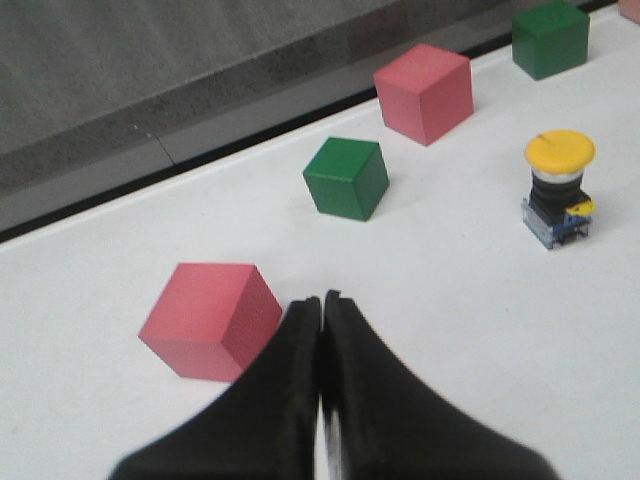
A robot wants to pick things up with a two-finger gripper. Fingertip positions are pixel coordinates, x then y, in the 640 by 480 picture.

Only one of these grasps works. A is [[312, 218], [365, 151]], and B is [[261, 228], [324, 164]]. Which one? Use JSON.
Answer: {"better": "A", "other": "slips"}

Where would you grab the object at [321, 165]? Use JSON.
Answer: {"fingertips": [[305, 203], [393, 165]]}

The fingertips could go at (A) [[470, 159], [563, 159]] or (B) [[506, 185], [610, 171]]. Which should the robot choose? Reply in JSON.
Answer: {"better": "B", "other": "finger_hits_object"}

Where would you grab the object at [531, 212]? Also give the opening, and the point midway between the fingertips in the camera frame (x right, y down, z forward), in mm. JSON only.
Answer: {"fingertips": [[507, 184], [611, 186]], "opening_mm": 60, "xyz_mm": [151, -21, 316]}

